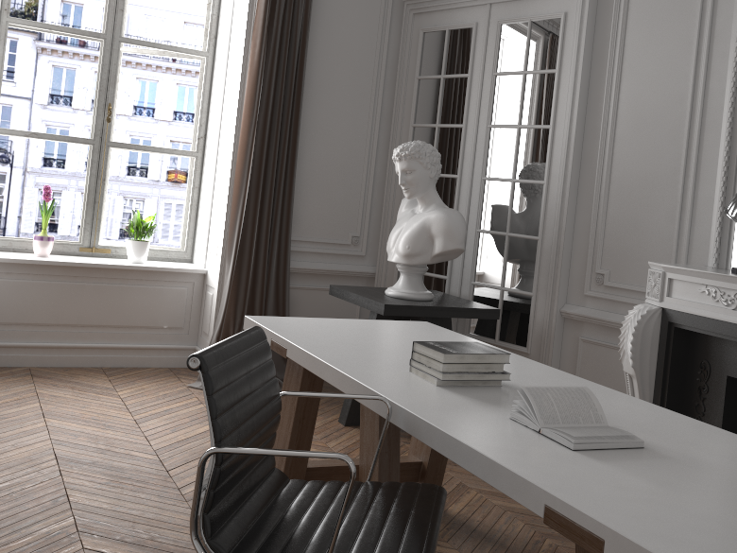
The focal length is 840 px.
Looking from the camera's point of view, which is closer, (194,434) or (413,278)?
(194,434)

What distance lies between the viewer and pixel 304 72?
5.58m

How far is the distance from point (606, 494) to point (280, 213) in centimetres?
407

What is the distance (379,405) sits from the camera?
8.04ft

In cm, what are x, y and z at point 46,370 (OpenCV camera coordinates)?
(-204, 59, 543)

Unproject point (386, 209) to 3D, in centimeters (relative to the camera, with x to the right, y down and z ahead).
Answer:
(13, -48, 590)

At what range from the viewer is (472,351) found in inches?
106

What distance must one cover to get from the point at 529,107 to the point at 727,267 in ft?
5.11

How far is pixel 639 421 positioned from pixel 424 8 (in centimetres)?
394

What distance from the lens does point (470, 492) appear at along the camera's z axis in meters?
3.98

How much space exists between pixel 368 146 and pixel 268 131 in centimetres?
78

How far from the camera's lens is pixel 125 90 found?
8511 millimetres

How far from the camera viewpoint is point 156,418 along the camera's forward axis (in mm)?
4633

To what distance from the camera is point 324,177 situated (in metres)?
5.80

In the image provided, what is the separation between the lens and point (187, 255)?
20.1 feet

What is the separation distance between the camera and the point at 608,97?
464 centimetres

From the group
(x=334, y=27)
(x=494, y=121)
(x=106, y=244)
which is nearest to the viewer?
(x=494, y=121)

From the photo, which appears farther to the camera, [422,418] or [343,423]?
[343,423]

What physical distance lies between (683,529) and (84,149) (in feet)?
25.8

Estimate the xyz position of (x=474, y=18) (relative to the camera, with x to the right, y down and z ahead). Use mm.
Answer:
(696, -1685, 5321)

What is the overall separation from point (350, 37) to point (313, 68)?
1.19 ft

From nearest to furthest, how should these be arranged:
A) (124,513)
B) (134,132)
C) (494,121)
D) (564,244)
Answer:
(124,513), (564,244), (494,121), (134,132)

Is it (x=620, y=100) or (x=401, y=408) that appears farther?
(x=620, y=100)
